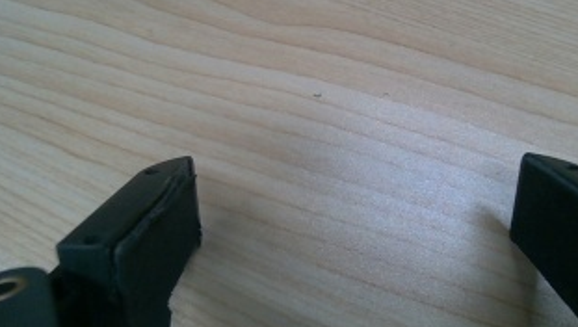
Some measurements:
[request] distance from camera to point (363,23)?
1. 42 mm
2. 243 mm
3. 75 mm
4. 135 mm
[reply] 4
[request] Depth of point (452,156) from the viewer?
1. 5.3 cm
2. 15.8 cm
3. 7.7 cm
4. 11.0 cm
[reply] 4
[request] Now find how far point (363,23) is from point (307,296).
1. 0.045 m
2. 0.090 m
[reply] 2
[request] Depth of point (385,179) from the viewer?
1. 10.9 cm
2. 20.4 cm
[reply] 1
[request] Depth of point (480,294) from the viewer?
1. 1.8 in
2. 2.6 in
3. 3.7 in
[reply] 3
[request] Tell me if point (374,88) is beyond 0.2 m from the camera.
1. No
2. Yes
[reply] 1
